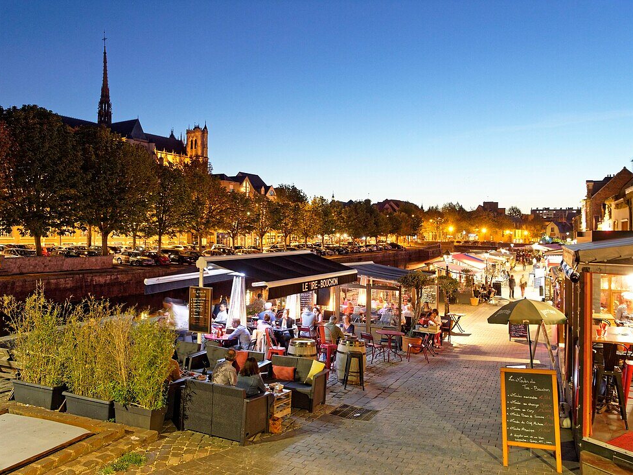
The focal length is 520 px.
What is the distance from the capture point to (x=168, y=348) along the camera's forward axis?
7509 mm

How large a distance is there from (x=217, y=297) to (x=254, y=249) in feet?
92.9

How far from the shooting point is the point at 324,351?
13.5 m

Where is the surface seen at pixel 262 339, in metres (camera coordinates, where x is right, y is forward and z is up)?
(-1.38, 13.06, -2.58)

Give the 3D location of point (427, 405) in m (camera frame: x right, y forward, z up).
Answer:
(2.06, 9.72, -3.12)

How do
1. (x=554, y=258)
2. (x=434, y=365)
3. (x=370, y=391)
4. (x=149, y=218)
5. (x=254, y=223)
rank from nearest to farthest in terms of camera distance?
(x=370, y=391)
(x=434, y=365)
(x=554, y=258)
(x=149, y=218)
(x=254, y=223)

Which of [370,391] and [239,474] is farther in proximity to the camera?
[370,391]

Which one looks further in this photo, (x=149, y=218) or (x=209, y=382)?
(x=149, y=218)

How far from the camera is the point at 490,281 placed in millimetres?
34100

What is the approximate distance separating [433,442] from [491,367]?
6615mm

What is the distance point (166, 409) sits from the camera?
750 cm

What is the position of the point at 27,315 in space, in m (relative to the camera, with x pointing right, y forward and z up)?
(-4.81, 8.50, -1.29)

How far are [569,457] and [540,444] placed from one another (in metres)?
0.58

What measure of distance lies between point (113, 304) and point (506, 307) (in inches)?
1127

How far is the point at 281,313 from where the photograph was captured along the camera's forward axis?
1797 cm

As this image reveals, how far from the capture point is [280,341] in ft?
46.7

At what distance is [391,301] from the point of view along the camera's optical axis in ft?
73.2

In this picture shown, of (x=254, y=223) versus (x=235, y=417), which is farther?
(x=254, y=223)

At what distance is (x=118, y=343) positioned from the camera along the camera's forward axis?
745 cm

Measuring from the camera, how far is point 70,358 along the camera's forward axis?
7914 mm

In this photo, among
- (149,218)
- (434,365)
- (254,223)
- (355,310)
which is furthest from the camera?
(254,223)

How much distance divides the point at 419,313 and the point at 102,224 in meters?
31.3

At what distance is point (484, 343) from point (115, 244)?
64.1 metres
